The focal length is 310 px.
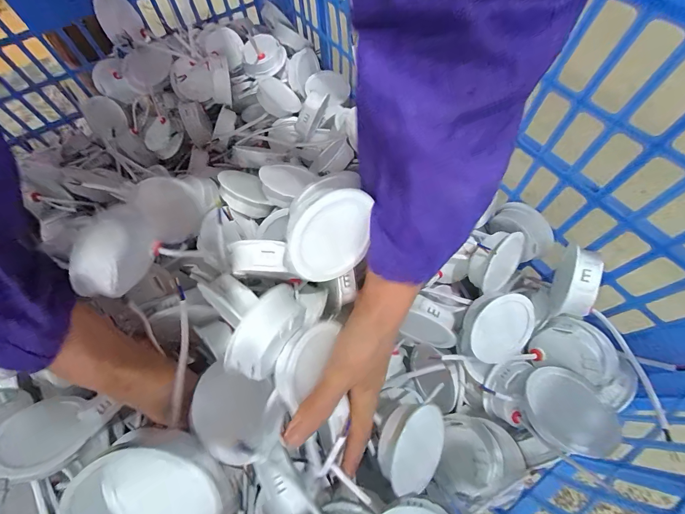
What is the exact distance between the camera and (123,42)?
42.9 centimetres

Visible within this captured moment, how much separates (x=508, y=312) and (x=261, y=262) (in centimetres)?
23.3

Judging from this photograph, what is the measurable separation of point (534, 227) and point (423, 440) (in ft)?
0.782

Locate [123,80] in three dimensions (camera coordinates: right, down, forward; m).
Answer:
(-0.357, -0.288, 0.498)

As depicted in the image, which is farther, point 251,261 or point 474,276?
point 474,276

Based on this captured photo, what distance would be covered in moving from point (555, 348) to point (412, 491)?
7.44 inches

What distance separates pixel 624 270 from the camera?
277 millimetres

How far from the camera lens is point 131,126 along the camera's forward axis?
529 mm

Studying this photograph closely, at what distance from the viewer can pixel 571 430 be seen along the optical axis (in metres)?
0.254

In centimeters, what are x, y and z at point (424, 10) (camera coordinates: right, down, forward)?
(4.1, -12.4, 15.5)

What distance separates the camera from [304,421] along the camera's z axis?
0.687 ft

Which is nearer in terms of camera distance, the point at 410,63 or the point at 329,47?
the point at 410,63

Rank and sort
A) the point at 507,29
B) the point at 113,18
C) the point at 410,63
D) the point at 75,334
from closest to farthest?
the point at 507,29
the point at 410,63
the point at 75,334
the point at 113,18

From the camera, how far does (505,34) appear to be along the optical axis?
149 mm

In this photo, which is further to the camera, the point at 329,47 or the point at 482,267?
the point at 329,47

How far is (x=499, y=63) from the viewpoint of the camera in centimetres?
15.5

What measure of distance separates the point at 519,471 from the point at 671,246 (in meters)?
0.226

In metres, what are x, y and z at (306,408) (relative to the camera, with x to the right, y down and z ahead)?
(-0.025, 0.104, 0.212)

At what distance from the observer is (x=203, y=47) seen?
0.462 metres

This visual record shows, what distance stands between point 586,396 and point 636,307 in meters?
0.095

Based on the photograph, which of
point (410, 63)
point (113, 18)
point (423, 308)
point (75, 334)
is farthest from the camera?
point (113, 18)

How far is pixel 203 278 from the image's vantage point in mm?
315

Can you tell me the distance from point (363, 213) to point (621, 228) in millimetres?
220
